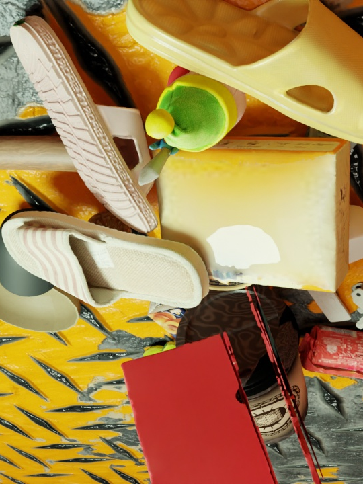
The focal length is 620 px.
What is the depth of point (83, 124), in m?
0.59
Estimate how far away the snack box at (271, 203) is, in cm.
63.7
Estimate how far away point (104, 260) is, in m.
0.65
